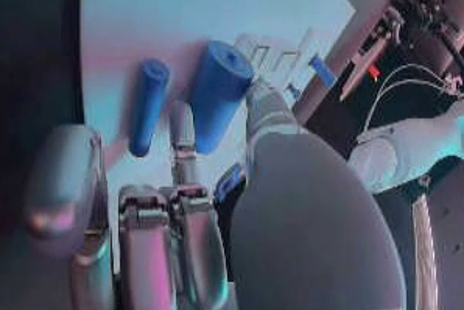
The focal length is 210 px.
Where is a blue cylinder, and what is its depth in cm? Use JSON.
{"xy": [154, 75], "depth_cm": 9.6}
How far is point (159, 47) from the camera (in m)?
0.103
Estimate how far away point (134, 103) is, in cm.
11.6
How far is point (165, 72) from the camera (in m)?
0.102
